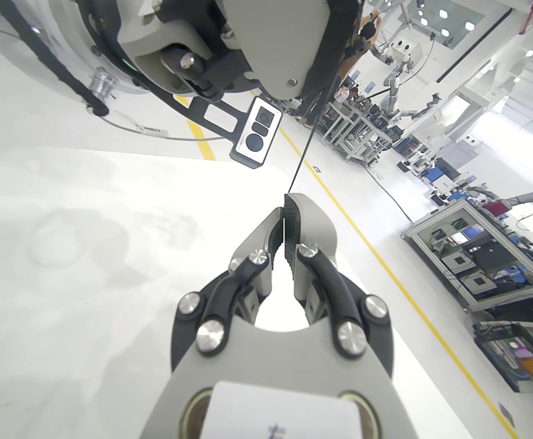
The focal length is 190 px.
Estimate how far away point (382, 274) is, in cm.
195.6
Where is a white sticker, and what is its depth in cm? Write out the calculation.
Location: (241, 410)
Edge pixels: (207, 410), (357, 410)
Span in pixels = 357 - 207 = 150 px
Actual span ≈ 3.5 cm
Distance from the camera = focal length * actual span / span in pixels = 190 * 3.5 / 150 = 4.4 cm
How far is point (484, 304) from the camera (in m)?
2.352
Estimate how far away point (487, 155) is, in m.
4.522
